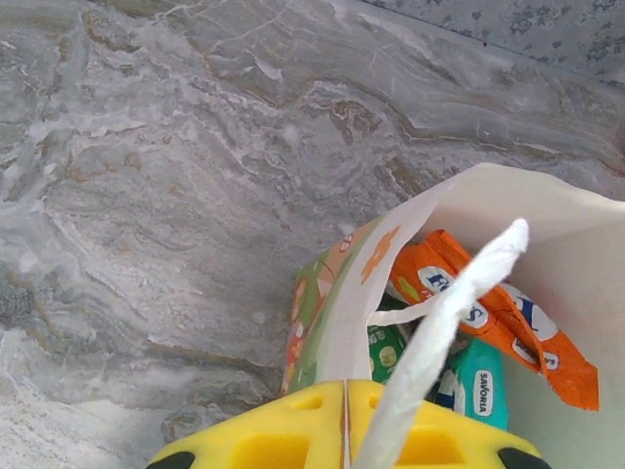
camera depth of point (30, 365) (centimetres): 32.9
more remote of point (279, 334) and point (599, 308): point (279, 334)
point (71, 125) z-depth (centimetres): 37.8
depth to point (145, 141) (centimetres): 39.1
